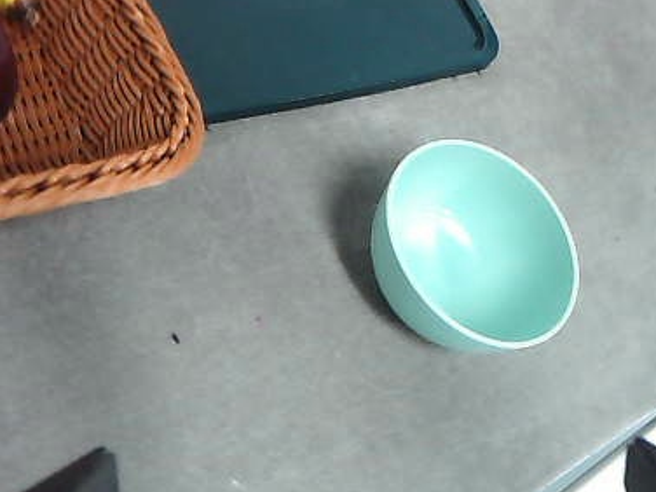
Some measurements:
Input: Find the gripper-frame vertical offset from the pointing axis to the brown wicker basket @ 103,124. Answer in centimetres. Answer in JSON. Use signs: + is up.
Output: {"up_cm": 0.7}
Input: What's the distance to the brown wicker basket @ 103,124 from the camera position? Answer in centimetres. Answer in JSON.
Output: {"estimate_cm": 37.2}
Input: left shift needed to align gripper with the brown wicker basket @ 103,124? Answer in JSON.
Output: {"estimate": true}
